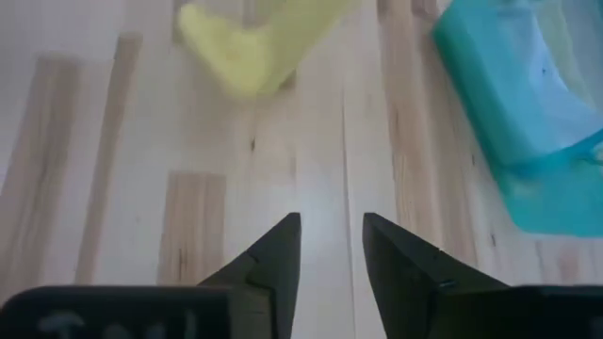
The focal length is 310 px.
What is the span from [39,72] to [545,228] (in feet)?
1.363

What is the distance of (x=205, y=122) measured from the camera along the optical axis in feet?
0.729

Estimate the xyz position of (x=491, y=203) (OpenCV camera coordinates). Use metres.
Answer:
(0.179, 0.031, 0.289)

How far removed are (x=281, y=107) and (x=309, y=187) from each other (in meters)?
0.068

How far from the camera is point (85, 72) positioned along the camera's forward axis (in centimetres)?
20.5

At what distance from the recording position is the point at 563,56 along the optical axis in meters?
0.331

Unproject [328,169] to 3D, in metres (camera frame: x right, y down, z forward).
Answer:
(0.020, -0.001, 0.244)

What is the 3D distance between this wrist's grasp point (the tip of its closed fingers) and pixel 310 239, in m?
0.119

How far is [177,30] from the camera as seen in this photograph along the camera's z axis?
0.234 meters

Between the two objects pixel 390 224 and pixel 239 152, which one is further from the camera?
pixel 239 152

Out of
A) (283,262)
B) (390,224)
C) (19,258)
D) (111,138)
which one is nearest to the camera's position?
(283,262)

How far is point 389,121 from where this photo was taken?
27.6cm

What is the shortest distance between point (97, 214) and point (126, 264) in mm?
36

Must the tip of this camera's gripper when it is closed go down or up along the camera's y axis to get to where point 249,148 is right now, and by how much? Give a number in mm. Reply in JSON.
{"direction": "up", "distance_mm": 35}

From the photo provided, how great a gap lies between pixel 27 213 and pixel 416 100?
1.009 feet

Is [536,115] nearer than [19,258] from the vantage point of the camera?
No

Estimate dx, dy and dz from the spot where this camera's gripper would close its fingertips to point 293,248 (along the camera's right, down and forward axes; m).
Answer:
(-0.013, 0.004, -0.021)

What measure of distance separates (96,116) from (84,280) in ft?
0.337

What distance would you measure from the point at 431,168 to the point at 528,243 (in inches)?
4.83

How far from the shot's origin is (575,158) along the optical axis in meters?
0.277

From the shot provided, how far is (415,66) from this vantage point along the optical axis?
306mm

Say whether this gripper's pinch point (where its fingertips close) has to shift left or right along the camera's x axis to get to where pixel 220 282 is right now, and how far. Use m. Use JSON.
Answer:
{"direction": "left", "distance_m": 0.027}

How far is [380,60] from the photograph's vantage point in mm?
292

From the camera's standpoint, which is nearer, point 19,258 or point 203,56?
point 19,258

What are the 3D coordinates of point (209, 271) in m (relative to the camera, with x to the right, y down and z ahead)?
(-0.060, 0.065, 0.197)

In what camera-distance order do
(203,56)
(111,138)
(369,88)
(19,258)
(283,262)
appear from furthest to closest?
(369,88) → (203,56) → (111,138) → (19,258) → (283,262)

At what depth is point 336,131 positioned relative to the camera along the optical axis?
255mm
